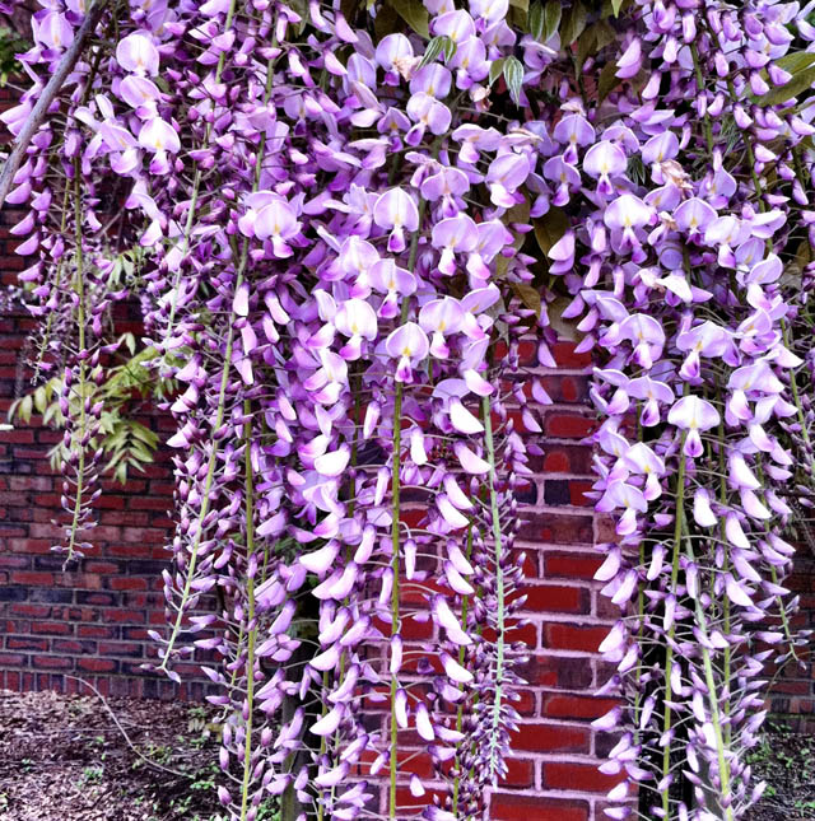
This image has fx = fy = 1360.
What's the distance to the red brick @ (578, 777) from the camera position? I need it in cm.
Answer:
291.1 centimetres
